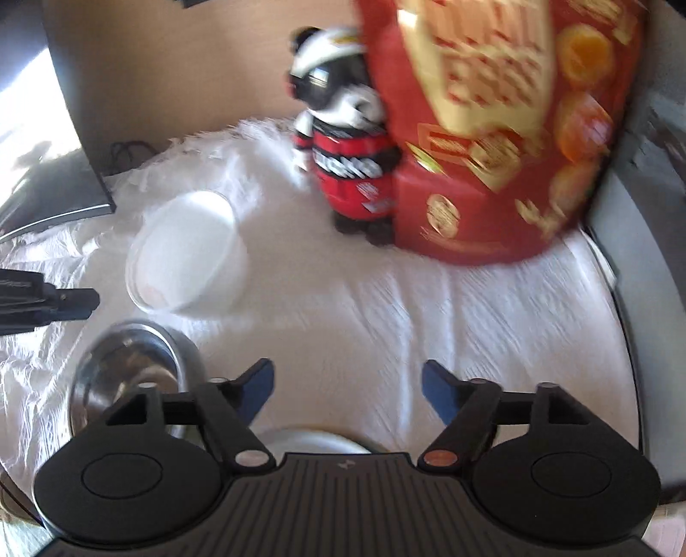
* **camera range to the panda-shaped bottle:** 28.1 cm.
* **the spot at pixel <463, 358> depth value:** 28.6 cm.
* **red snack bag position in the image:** <493, 129>
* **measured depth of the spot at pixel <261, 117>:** 37.3 cm.
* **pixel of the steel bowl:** <129, 369>
